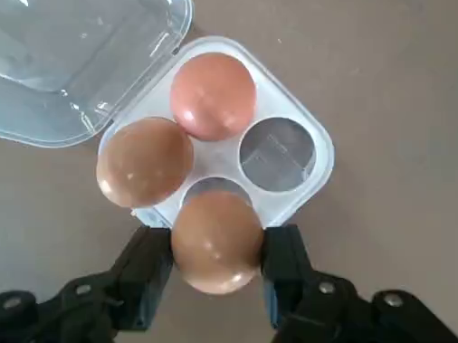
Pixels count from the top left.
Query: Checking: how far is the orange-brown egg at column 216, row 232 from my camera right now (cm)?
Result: 12.0 centimeters
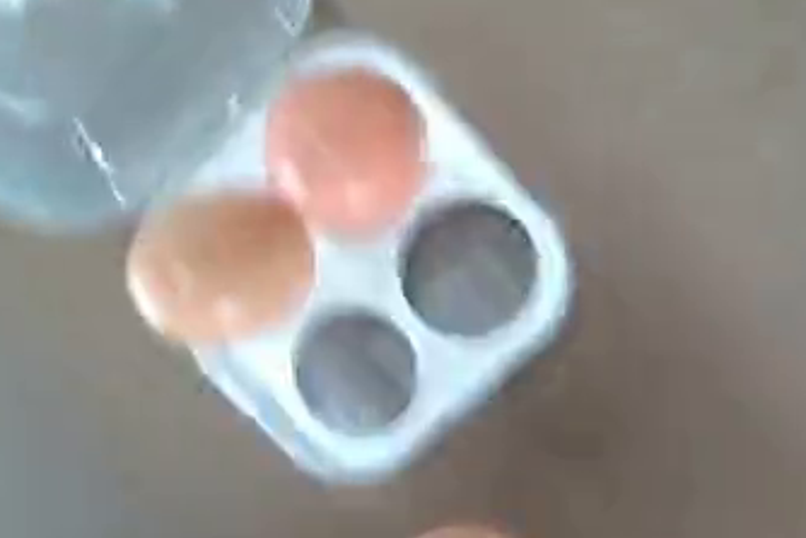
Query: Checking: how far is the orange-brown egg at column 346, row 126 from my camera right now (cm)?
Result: 23.5 centimeters
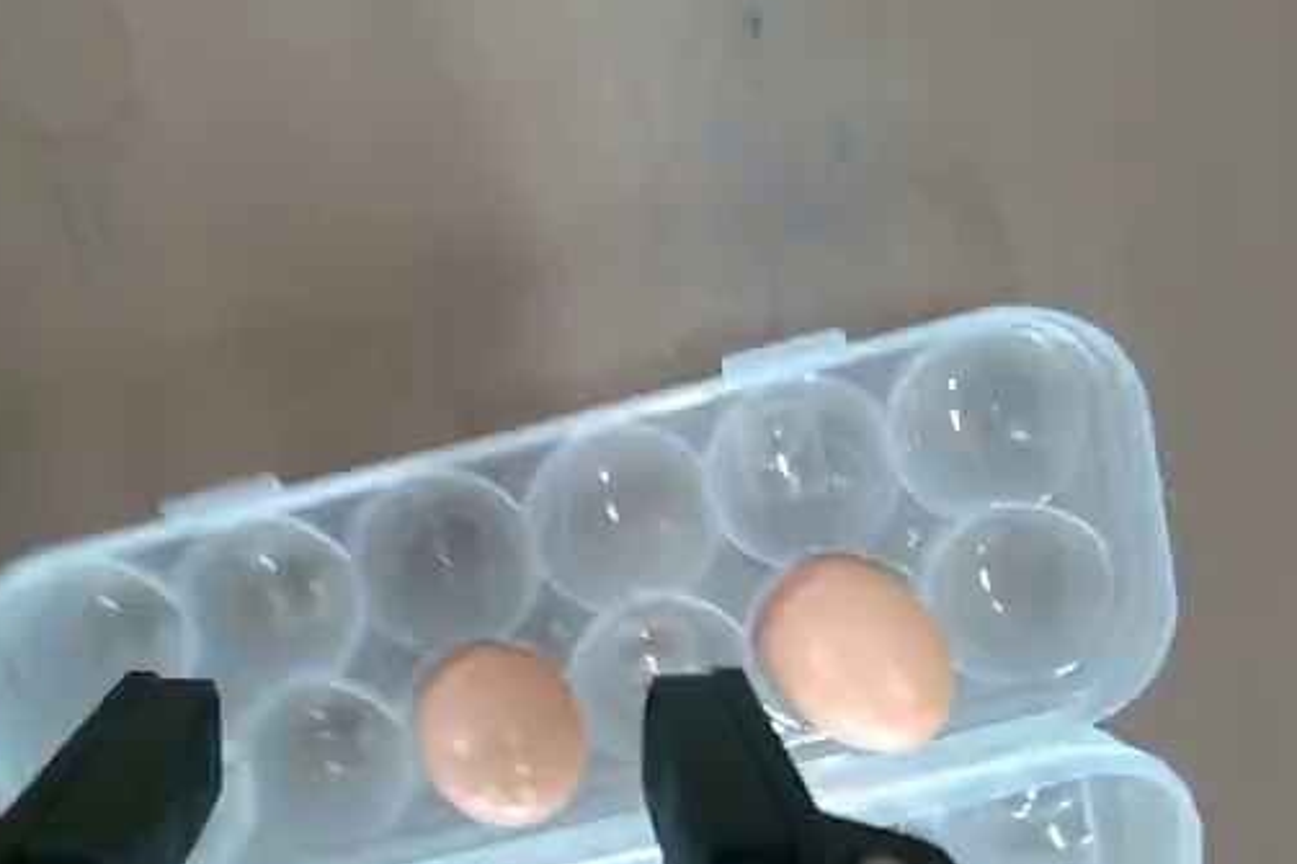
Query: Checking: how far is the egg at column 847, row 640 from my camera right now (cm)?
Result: 24.4 centimeters
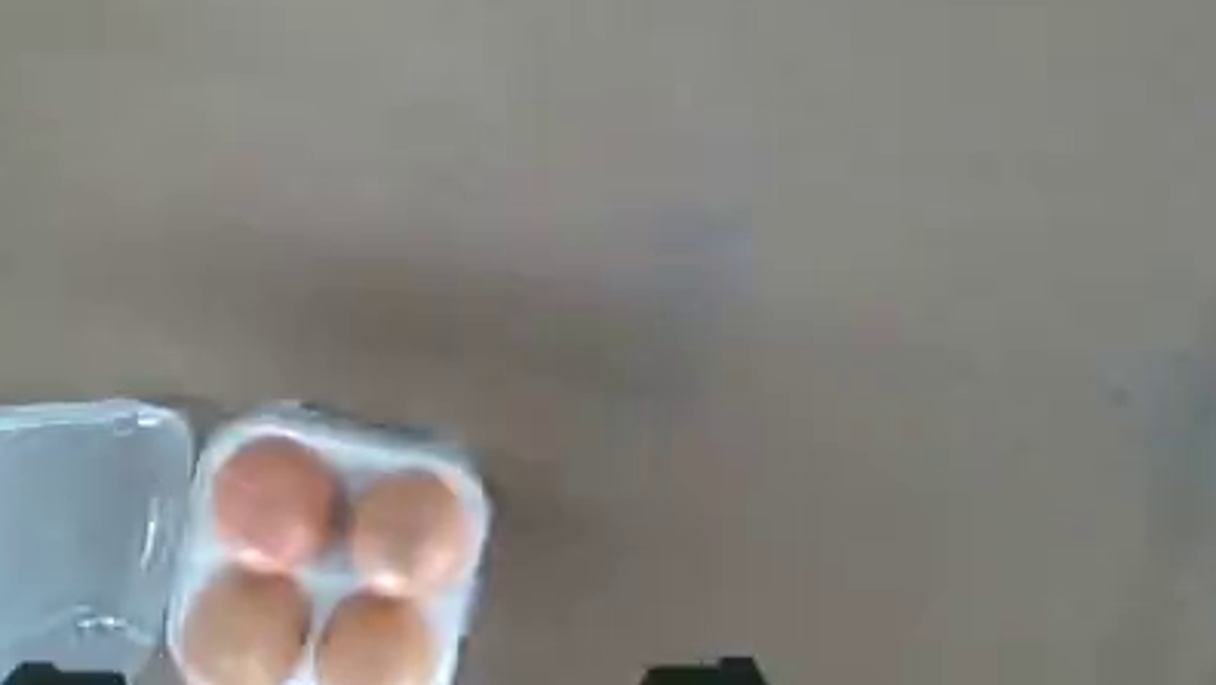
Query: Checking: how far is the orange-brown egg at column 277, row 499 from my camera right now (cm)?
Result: 38.7 centimeters
